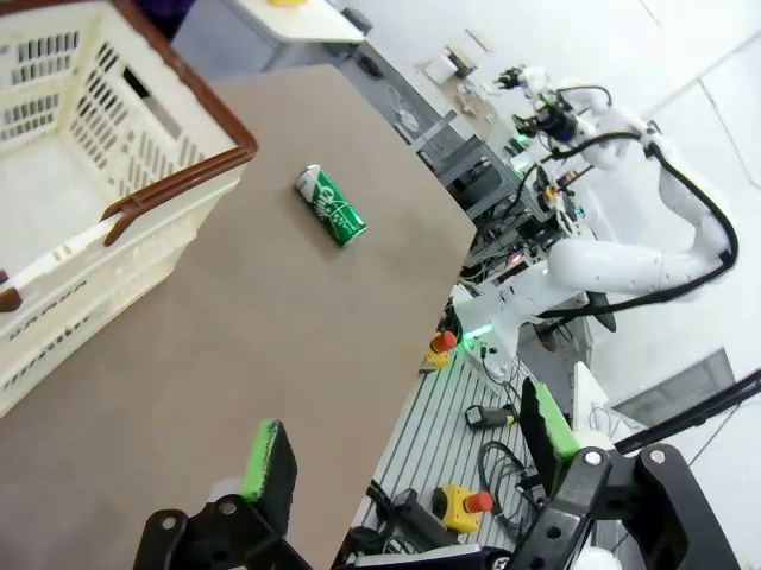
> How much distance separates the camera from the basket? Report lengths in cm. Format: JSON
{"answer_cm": 25.5}
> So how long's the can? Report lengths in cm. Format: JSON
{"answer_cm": 13.1}
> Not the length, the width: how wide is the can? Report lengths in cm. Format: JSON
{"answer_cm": 5.4}
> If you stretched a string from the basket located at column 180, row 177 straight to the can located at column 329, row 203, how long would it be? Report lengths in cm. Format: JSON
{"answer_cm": 40.2}
